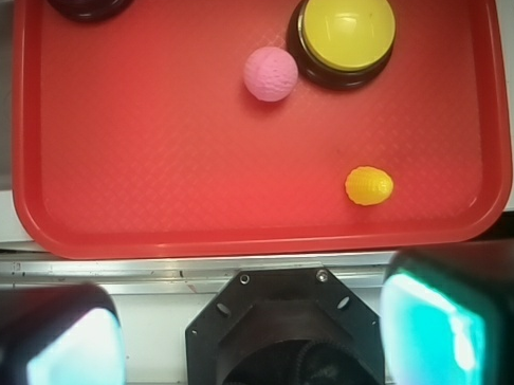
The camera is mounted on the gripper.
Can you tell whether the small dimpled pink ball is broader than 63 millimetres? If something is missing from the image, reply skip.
no
